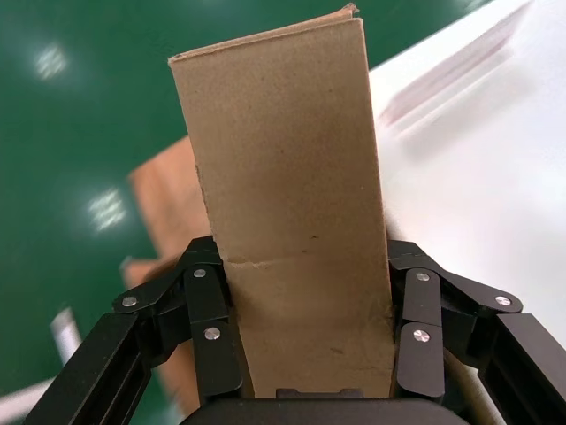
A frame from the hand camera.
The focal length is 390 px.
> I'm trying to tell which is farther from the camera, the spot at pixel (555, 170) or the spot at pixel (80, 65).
The spot at pixel (80, 65).
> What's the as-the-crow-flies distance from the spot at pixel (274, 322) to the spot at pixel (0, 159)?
~24.4 in.
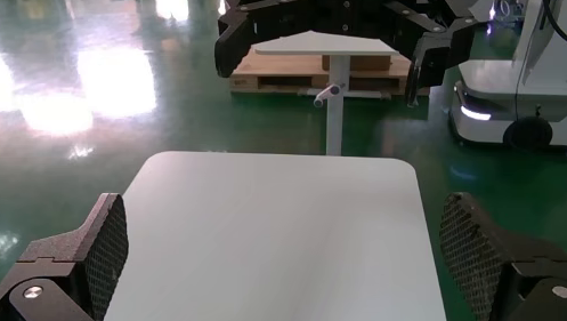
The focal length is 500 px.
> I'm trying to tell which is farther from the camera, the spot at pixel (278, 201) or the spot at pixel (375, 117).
The spot at pixel (375, 117).
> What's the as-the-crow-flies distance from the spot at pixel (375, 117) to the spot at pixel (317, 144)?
~12.7 in.
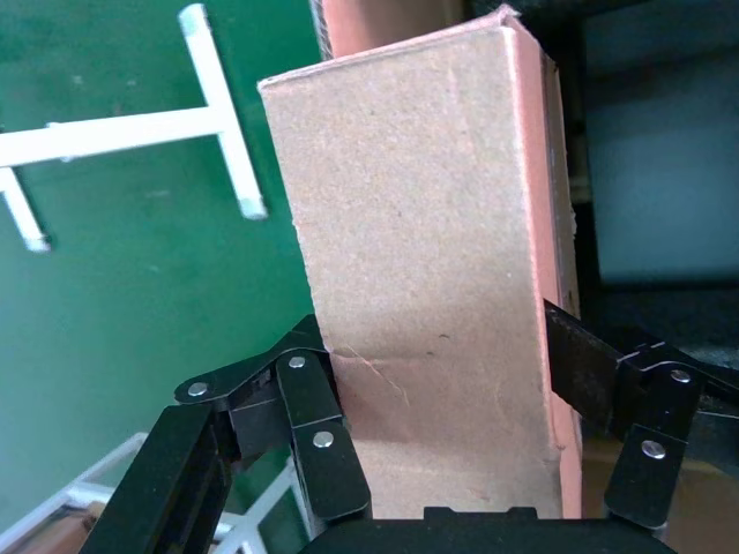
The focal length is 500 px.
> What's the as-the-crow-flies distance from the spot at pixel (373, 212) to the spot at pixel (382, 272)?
~0.6 in.
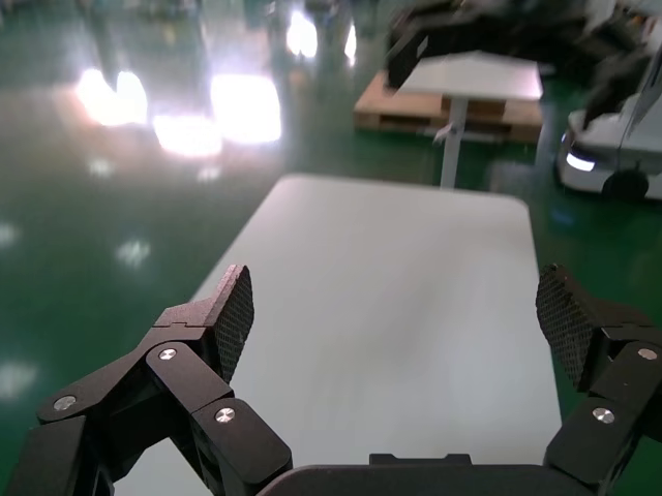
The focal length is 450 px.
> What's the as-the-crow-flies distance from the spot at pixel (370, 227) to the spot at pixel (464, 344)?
~11.3 in.
